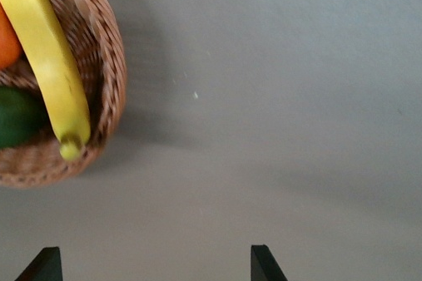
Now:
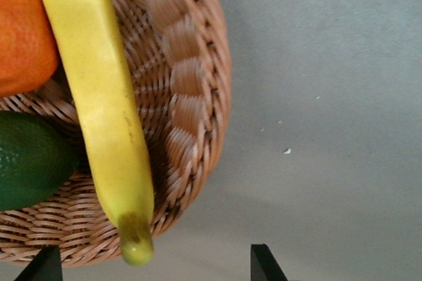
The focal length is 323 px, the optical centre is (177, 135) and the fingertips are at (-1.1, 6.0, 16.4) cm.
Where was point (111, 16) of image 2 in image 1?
[48, 12]
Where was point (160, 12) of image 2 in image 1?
[81, 7]
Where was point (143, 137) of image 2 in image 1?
[82, 91]
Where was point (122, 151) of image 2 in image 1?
[64, 98]
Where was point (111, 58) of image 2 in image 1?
[52, 39]
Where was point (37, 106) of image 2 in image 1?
[16, 81]
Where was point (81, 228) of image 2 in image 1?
[53, 160]
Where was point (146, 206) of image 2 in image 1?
[83, 132]
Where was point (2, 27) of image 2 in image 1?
out of view
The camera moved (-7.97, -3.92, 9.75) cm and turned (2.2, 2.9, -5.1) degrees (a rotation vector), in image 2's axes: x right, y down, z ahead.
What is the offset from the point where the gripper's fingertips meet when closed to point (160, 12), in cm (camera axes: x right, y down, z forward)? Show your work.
Match in image 1: (81, 7)
Lens distortion: small
Corrected for the turn = (81, 7) rotated by (-2.2, -2.9, 5.1) degrees = (76, 11)
Disparity in x = 76 − 160 = -84 px
Pixels from centre = 76 − 177 = -101 px
Depth = (focal length × move right − pixels from centre × move ahead) / disparity = (323 × (-7.97) − (-101) × 9.75) / (-84) = (-2574.31 − (-984.75)) / (-84) = -1589.56 / (-84) = 18.9 cm
Right of the camera = (x − centre x) × depth / focal length = (160 − 177) × 18.9 / 323 = -1.0 cm
Down from the camera = (y − centre y) × depth / focal length = (12 − 135) × 18.9 / 323 = -7.2 cm
Offset = (right, down, depth) − fingertips = (-1.0, -7.2, 18.9) − (-1.1, 6.0, 16.4) = (0.1, -13.2, 2.5) cm
Between the fingers? no
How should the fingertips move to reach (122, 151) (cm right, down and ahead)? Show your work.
Match in image 1: (64, 98)
Lens distortion: small
Corrected for the turn = (64, 98) rotated by (-2.2, -2.9, 5.1) degrees = (49, 99)
Disparity in x = 49 − 122 = -73 px
Pixels from centre = 49 − 177 = -128 px
Depth = (focal length × move right − pixels from centre × move ahead) / disparity = (323 × (-7.97) − (-128) × 9.75) / (-73) = (-2574.31 − (-1248)) / (-73) = -1326.31 / (-73) = 18.2 cm
Right of the camera = (x − centre x) × depth / focal length = (122 − 177) × 18.2 / 323 = -3.1 cm
Down from the camera = (y − centre y) × depth / focal length = (151 − 135) × 18.2 / 323 = 0.9 cm
Offset = (right, down, depth) − fingertips = (-3.1, 0.9, 18.2) − (-1.1, 6.0, 16.4) = (-2.0, -5.1, 1.8) cm
Between the fingers? no
